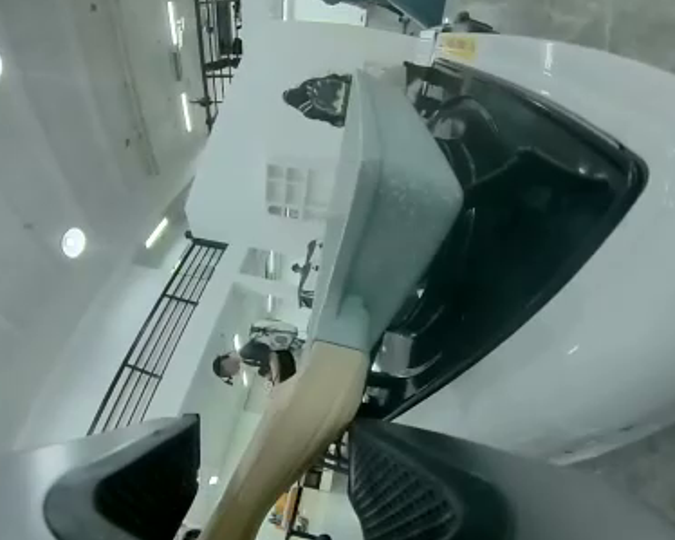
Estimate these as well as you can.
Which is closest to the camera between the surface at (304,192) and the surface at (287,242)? The surface at (304,192).
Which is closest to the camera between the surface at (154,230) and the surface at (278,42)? The surface at (278,42).
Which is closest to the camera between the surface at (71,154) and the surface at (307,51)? The surface at (307,51).
